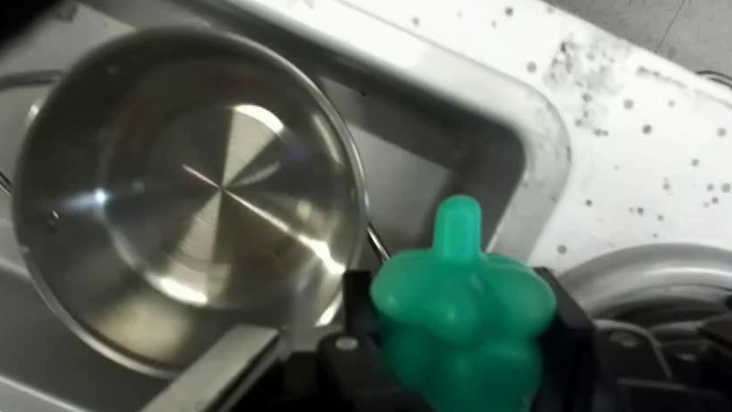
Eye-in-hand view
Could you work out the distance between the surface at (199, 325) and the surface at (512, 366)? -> ~6 inches
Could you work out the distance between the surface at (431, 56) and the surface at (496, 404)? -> ~5 inches
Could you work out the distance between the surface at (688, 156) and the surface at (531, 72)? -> ~2 inches
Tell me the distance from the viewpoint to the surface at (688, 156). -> ~9 inches
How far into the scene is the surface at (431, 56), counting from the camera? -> ~8 inches
